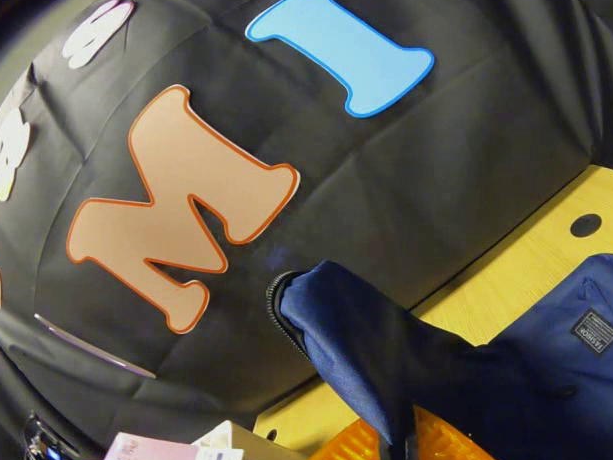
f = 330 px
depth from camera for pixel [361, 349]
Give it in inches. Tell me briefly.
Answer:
About 4.9 in.
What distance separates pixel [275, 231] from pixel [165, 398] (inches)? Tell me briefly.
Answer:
Approximately 22.0 in.
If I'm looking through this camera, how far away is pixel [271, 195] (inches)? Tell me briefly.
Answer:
I'd say 19.1 in.
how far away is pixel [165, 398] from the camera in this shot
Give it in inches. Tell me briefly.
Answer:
The camera is 24.9 in from pixel [165, 398].
